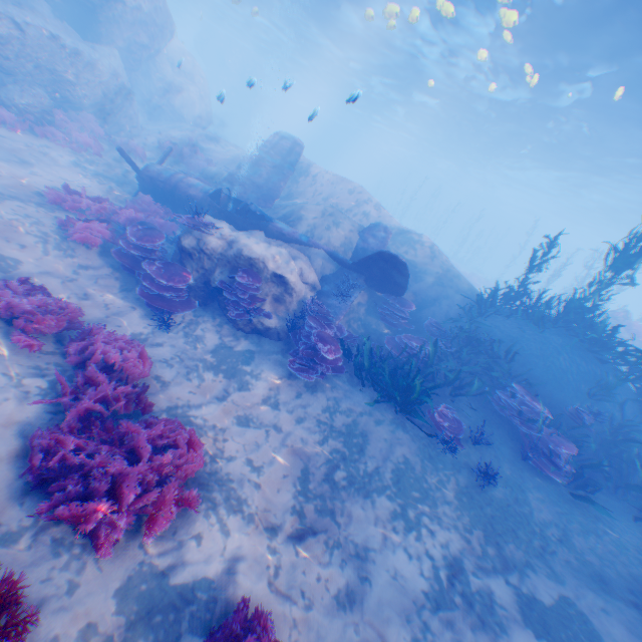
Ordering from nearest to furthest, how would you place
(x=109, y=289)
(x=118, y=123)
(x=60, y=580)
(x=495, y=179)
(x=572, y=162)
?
(x=60, y=580)
(x=109, y=289)
(x=118, y=123)
(x=572, y=162)
(x=495, y=179)

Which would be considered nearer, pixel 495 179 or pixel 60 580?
pixel 60 580

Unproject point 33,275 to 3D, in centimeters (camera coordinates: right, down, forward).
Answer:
(-625, -99, 698)

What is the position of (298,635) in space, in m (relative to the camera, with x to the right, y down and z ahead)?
(-0.27, 3.73, 3.81)

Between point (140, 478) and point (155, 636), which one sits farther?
point (140, 478)

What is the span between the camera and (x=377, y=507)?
5879 millimetres

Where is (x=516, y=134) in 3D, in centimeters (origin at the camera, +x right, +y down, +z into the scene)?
(1725, -1645, 2838)

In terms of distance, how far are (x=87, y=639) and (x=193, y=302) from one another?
708cm

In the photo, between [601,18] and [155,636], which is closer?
[155,636]

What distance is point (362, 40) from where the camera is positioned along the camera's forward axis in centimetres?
2519

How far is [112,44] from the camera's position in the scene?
16172mm

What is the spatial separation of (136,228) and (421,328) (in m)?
9.34

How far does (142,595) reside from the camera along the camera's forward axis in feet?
10.9

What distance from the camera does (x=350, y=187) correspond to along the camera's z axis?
16.6 m

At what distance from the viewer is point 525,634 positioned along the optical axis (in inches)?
173

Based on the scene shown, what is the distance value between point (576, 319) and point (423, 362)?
5002mm

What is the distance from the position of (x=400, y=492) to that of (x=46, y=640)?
5.25 metres

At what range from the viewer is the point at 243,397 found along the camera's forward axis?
7.40 meters

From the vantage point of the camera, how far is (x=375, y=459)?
6766 mm

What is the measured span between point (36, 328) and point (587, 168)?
38.1 meters

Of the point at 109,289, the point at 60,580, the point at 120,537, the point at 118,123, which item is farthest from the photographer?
the point at 118,123

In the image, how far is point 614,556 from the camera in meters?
5.78

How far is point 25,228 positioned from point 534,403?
13.2 m
